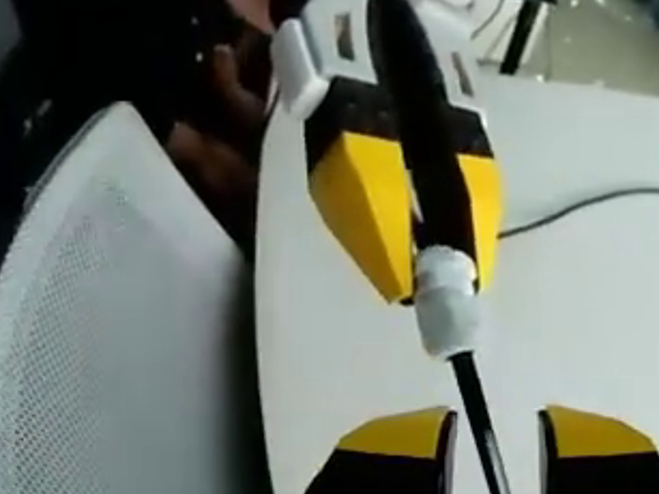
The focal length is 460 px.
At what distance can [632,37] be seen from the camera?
245.8 centimetres

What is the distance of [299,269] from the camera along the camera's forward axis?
0.391m

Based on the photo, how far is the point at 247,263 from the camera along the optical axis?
41.8 centimetres

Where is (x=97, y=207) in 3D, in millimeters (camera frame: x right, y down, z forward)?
(-156, -20, 271)

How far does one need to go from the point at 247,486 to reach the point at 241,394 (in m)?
0.072

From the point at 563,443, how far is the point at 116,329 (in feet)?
0.899

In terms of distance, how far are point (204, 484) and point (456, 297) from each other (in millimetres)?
258

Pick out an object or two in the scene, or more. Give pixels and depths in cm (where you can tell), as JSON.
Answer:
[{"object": "white mesh chair", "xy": [93, 368]}, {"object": "gland", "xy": [441, 297], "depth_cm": 11.7}, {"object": "cable", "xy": [490, 462]}]

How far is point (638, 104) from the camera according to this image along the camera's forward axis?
0.597m

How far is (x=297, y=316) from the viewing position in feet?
1.195

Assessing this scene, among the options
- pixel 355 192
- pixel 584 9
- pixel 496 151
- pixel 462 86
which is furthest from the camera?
pixel 584 9

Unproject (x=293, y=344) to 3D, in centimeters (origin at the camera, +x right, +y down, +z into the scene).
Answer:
(-3.1, 7.5, 35.0)

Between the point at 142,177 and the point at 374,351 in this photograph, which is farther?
the point at 374,351

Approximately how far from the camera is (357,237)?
128 mm

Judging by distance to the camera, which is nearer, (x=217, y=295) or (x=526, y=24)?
(x=217, y=295)

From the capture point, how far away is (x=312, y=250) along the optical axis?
0.403 metres

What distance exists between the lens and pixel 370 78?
5.28 inches

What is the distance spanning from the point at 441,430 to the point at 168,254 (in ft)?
0.945
